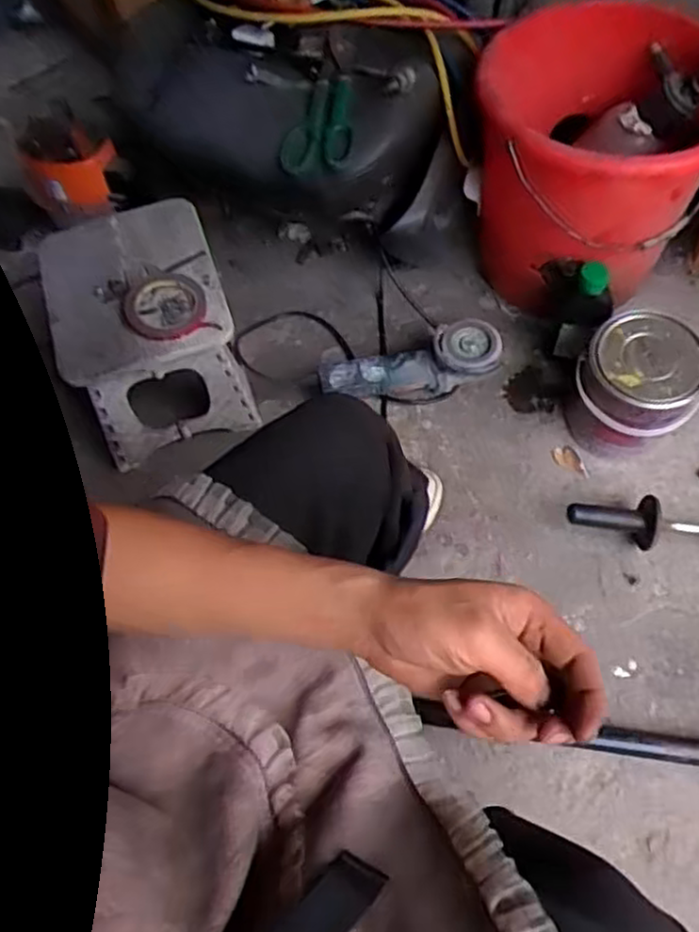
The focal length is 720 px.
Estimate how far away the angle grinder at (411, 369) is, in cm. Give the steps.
Edge pixels: (323, 391), (502, 337)
Physical size ≈ 30.0 cm
Apparent size = √((502 - 323)² + (391 - 337)²) = 187 px
Distance = focal length · physical size / apparent size = 720 · 30.0 / 187 = 115.5 cm
